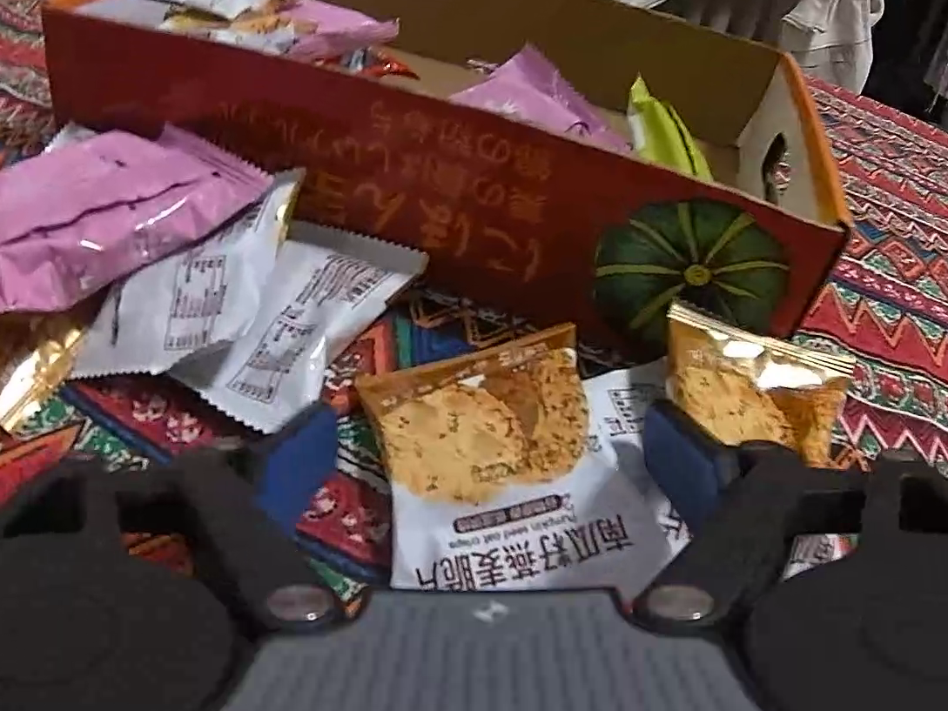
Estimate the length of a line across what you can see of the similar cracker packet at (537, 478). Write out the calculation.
True size ~ 5.3 cm
Endpoints: (393, 515), (616, 458)
Size in the image = sqrt((616 - 393)**2 + (515 - 458)**2) = 230 px
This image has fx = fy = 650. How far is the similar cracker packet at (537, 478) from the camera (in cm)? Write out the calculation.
Distance from the camera = focal length * true size / size in the image = 650 * 5.3 / 230 = 15.0 cm
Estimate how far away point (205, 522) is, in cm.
6.9
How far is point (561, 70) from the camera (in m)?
0.39
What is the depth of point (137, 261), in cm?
16.5
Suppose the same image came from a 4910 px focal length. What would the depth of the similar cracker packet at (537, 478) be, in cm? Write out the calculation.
Distance from the camera = focal length * true size / size in the image = 4910 * 5.3 / 230 = 113.1 cm
